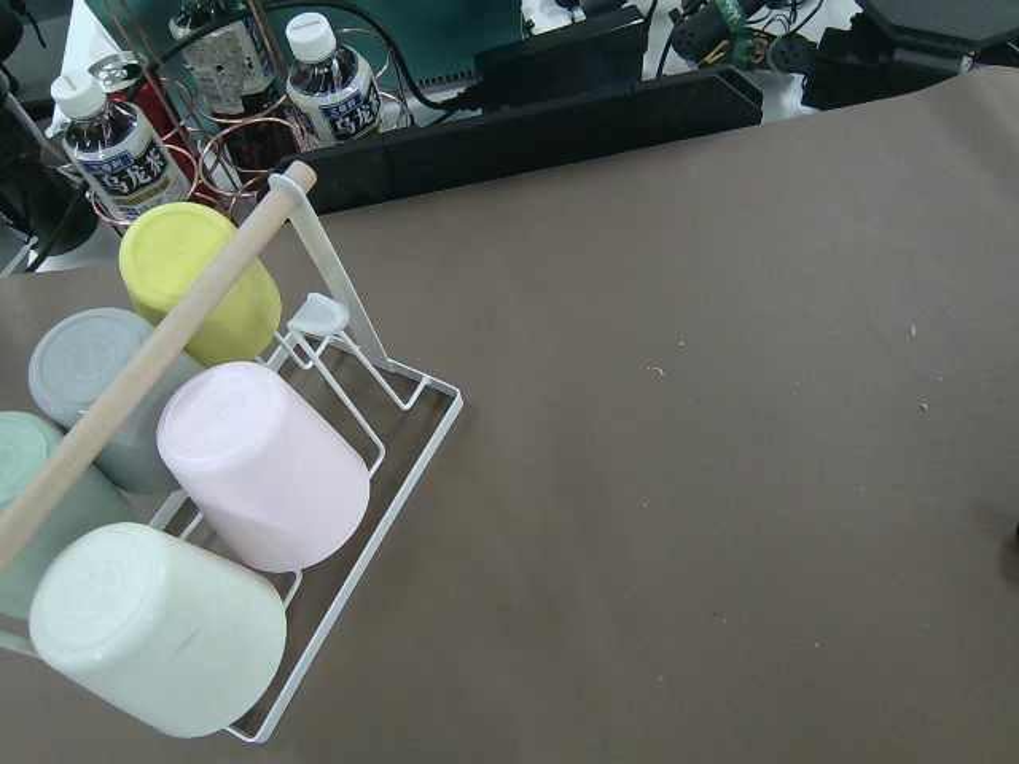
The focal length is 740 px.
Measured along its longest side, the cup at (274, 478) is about 9.9 cm.
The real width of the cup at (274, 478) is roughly 6.3 cm.
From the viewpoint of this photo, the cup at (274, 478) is 30.6 cm away.
